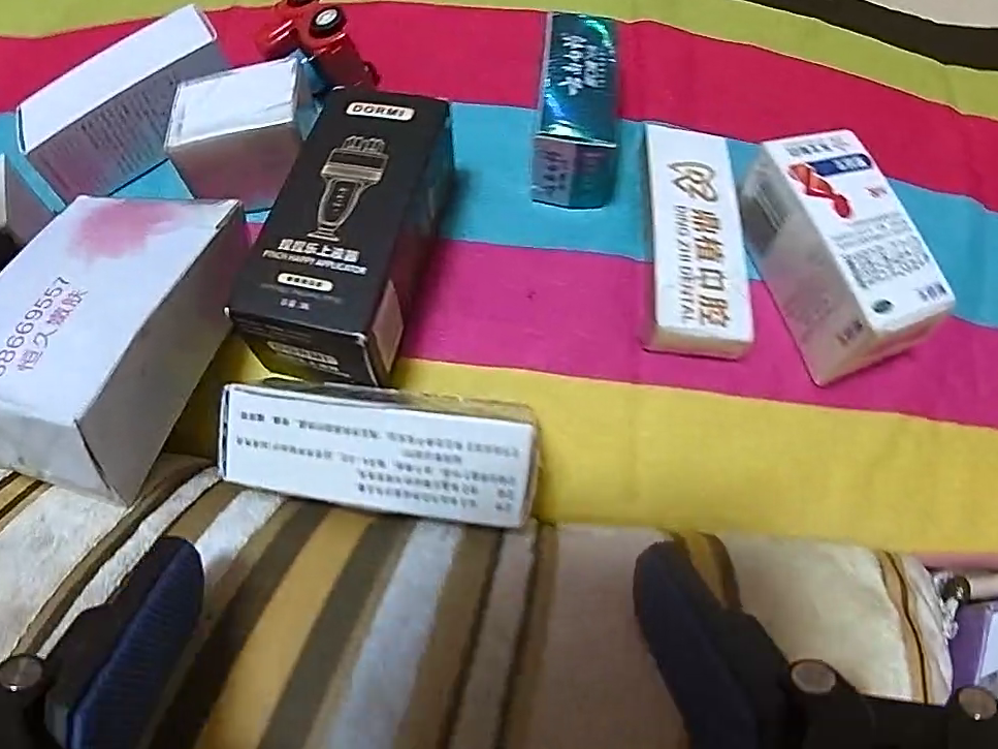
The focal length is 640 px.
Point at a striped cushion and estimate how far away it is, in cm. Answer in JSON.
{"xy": [412, 708], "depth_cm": 10.1}
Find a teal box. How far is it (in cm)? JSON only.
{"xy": [577, 111], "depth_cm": 17.9}
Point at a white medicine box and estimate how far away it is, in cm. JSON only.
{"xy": [844, 247], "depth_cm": 14.5}
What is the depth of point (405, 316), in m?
0.179
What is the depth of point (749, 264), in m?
0.189
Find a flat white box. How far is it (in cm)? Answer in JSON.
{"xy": [378, 450], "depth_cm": 13.9}
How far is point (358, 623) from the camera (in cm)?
11.7
